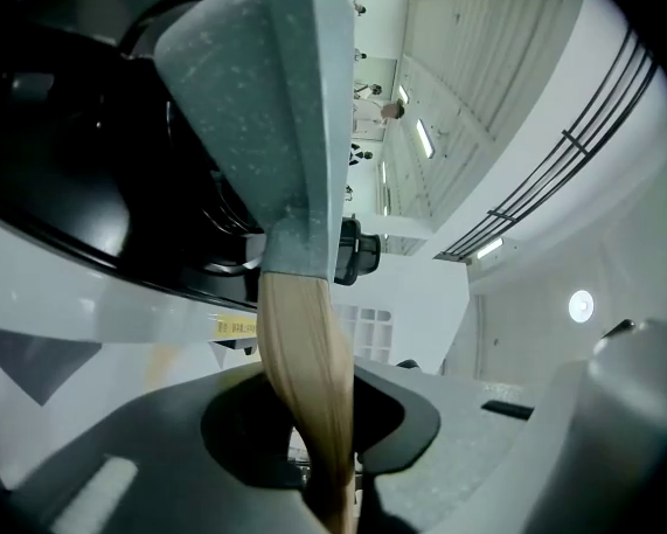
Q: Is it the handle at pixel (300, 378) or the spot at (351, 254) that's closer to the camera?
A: the handle at pixel (300, 378)
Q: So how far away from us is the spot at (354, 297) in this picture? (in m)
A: 3.10 meters
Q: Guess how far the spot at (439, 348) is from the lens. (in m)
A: 2.92 meters
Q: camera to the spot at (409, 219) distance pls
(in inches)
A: 110 inches
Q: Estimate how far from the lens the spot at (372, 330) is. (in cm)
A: 290 centimeters
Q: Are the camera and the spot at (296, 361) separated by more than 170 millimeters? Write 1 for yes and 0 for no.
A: 0
